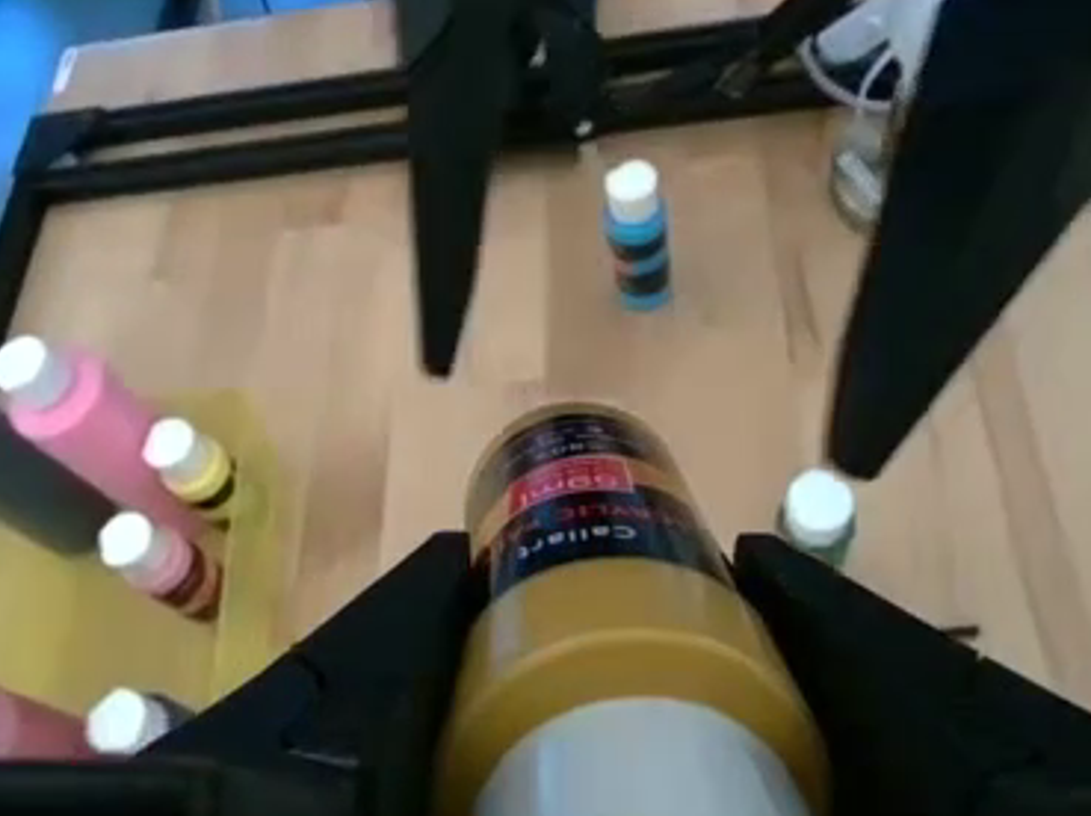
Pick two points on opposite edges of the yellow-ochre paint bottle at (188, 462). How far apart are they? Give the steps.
Physical size ≈ 5.6 cm
Opposite edges: (148, 432), (233, 496)
Apparent size = √((233 − 148)² + (496 − 432)²) = 106 px
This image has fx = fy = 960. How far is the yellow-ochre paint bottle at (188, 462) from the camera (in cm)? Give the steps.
Depth = focal length × physical size ÷ apparent size = 960 × 5.6 ÷ 106 = 50.7 cm
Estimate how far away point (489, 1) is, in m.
0.107
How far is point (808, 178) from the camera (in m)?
0.607
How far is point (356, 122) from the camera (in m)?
0.699
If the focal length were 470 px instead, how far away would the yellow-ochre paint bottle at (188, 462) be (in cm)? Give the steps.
Depth = focal length × physical size ÷ apparent size = 470 × 5.6 ÷ 106 = 24.8 cm
